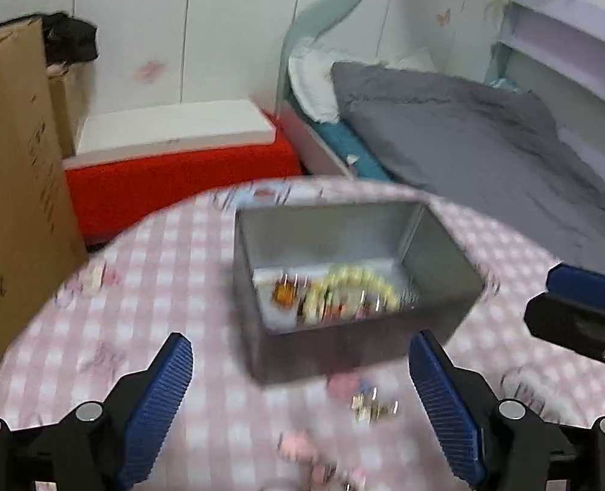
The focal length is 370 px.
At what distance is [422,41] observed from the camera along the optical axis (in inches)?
55.46

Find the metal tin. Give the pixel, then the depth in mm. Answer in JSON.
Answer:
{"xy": [449, 253], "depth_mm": 245}

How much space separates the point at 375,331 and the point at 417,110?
43.50 inches

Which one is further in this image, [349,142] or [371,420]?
[349,142]

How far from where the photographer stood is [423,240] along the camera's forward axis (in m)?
0.274

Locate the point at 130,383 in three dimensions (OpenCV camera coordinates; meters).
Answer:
(-0.044, 0.036, 0.084)

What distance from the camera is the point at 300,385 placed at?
8.56 inches

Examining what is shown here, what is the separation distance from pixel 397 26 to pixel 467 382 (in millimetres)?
1598

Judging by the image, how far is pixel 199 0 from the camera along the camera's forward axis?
1.018 meters

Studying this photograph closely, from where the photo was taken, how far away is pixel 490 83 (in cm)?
166.5

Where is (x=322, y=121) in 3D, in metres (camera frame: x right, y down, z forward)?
(0.065, -0.399, 1.156)

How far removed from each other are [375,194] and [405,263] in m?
0.104

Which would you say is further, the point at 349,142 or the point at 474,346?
the point at 349,142

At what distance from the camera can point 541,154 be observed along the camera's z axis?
1.082 metres

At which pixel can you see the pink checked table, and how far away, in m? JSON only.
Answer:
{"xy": [190, 471], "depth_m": 0.166}

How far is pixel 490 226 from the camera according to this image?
0.379 m

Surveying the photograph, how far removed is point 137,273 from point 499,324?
289 mm

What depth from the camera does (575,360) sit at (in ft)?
0.821
